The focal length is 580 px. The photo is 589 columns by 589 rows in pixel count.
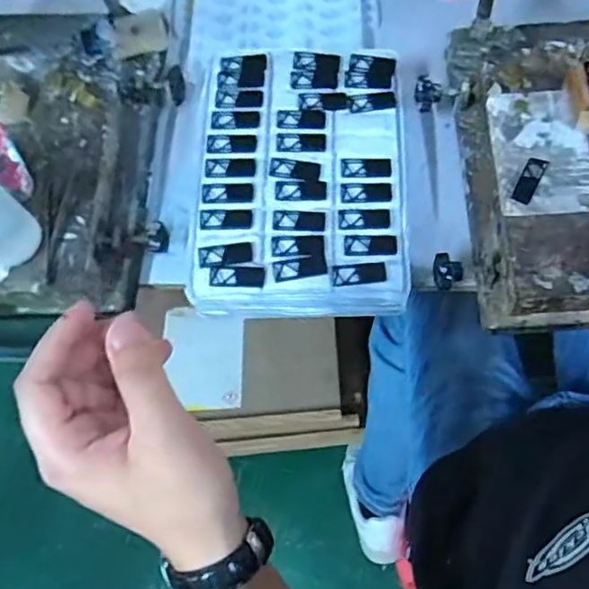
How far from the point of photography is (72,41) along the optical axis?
2.552 feet

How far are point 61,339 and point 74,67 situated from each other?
511mm

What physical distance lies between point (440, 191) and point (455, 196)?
0.019 m

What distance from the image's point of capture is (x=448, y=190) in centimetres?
70.2

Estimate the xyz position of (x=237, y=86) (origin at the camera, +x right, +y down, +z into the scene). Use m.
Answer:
(-0.060, -0.229, 0.678)

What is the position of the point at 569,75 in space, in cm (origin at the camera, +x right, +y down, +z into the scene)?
(30.0, -23.9, 62.3)

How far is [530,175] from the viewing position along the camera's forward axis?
58.5 cm

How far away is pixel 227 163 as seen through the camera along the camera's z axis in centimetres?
63.6

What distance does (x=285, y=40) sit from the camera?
80.0 cm

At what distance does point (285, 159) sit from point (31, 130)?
0.288 metres

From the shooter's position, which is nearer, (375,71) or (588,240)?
(588,240)

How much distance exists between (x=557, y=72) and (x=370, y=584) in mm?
953

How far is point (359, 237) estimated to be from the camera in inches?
23.28

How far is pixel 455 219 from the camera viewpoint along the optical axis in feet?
2.235

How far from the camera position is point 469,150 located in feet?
2.190

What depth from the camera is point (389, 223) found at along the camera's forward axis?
23.50 inches

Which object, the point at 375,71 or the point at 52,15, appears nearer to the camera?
the point at 375,71

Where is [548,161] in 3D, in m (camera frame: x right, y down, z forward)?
(0.263, -0.137, 0.586)

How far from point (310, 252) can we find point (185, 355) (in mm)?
601

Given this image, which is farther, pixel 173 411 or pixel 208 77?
pixel 208 77

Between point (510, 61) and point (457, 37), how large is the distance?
0.362 ft

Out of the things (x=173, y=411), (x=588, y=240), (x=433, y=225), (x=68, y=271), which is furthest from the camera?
(x=433, y=225)

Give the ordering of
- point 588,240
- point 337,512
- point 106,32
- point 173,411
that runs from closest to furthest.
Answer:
point 173,411
point 588,240
point 106,32
point 337,512
